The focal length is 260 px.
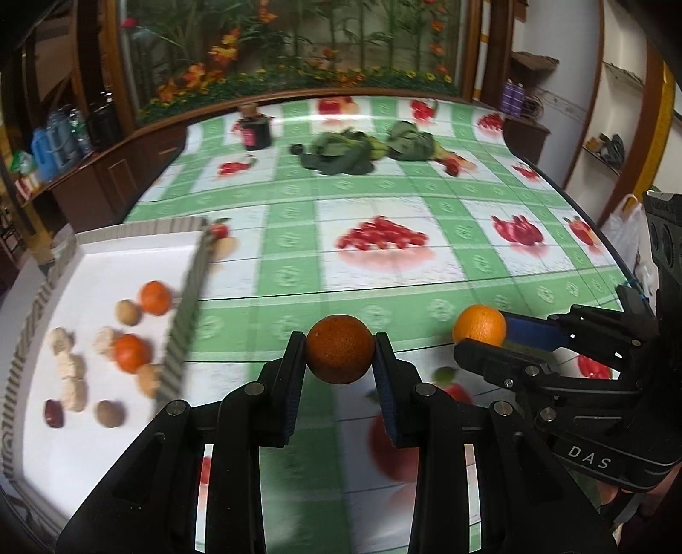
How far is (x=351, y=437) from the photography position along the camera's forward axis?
145 millimetres

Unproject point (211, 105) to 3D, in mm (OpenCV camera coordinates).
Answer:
(-595, -815, 937)

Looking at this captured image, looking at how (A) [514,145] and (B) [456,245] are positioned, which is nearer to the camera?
(B) [456,245]

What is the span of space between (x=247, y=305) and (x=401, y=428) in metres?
0.177

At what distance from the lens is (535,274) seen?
0.239m

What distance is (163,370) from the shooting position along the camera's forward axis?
138 mm

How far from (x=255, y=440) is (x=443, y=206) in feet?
1.073

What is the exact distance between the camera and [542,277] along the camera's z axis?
236 mm

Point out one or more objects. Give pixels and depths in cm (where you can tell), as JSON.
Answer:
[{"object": "table", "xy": [384, 298], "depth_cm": 21.9}, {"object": "plastic bag", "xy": [631, 226]}, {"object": "dark orange fruit", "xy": [340, 354], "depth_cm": 10.5}, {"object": "dark jar", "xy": [255, 130], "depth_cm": 41.3}]

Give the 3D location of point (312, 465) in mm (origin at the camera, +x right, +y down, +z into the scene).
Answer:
(-16, 116, 133)

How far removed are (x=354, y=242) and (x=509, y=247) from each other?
19.0 cm

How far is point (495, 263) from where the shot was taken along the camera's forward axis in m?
0.248

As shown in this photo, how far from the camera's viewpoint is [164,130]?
933mm

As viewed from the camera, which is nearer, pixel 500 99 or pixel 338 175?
pixel 338 175

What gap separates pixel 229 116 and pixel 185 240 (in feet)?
1.359

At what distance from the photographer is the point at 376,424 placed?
150mm

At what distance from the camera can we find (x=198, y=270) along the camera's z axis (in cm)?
21.3

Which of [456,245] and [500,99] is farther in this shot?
[500,99]
